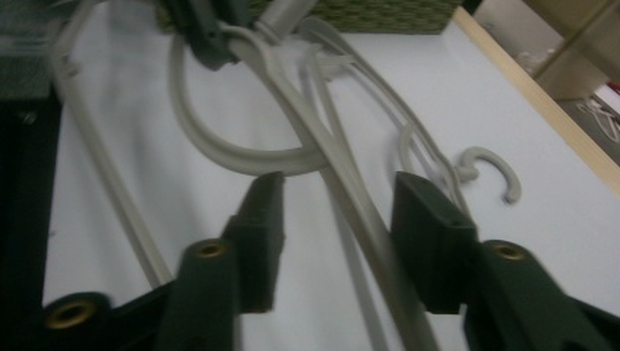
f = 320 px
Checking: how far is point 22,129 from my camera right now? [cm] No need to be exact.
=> Close to 23 cm.
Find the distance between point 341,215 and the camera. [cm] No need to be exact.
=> About 25 cm.
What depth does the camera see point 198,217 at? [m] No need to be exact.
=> Maybe 0.22 m.
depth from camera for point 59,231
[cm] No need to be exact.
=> About 19 cm from the camera.
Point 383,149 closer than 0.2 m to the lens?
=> nope
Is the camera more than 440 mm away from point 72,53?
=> nope
